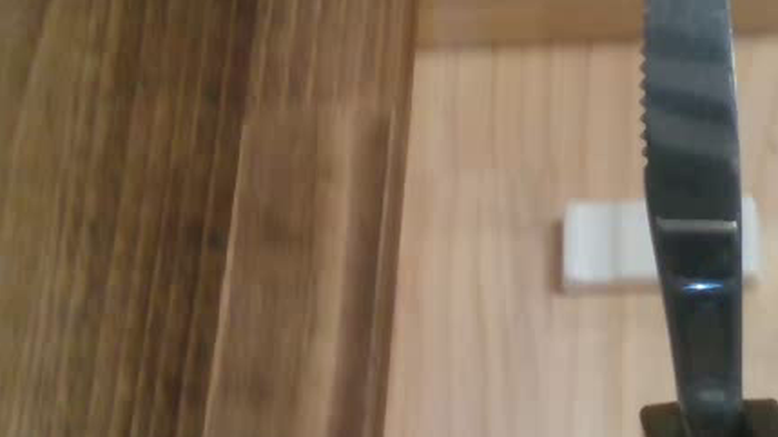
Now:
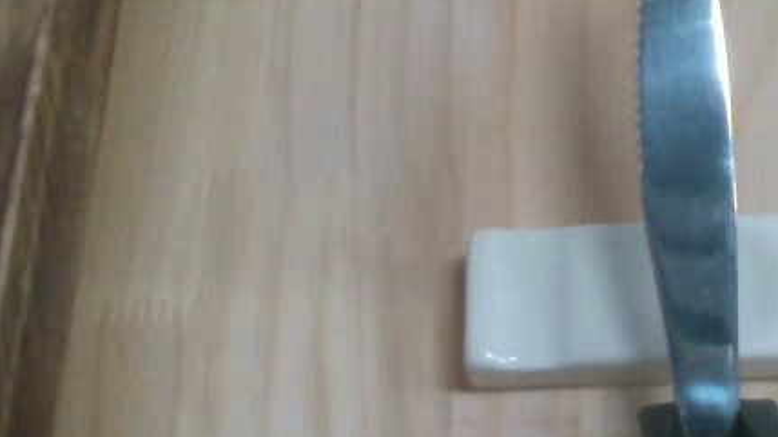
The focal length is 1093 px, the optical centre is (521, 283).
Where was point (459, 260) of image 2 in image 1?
[558, 220]
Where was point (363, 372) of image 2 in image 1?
[502, 283]
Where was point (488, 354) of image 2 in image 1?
[575, 275]
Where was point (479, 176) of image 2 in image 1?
[567, 174]
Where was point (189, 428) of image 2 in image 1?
[404, 313]
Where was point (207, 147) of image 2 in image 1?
[407, 154]
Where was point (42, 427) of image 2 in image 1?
[397, 286]
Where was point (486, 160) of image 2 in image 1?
[571, 164]
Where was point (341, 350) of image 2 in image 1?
[489, 271]
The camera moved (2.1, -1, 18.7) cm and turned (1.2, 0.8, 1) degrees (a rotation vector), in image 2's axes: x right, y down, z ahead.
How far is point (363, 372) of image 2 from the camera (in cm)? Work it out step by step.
Match in image 1: (502, 283)
Lens distortion: small
Without the rotation = (502, 283) rotated by (-1.2, -0.8, -1) degrees = (487, 306)
Parallax in x = 487 - 363 = 124 px
Pixels from centre = 487 - 521 = -34 px
Depth = (focal length * move right - pixels from centre * move ahead) / parallax = (1093 * 2.1 - (-34) * 18.7) / 124 = (2295.3 - (-635.8)) / 124 = 2931.1 / 124 = 23.6 cm
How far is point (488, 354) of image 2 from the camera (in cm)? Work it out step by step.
Match in image 1: (575, 275)
Lens distortion: small
Without the rotation = (575, 275) rotated by (-1.2, -0.8, -1) degrees = (560, 297)
Parallax in x = 560 - 488 = 72 px
Pixels from centre = 560 - 521 = 39 px
Depth = (focal length * move right - pixels from centre * move ahead) / parallax = (1093 * 2.1 - 39 * 18.7) / 72 = (2295.3 - 729.3) / 72 = 1566 / 72 = 21.8 cm
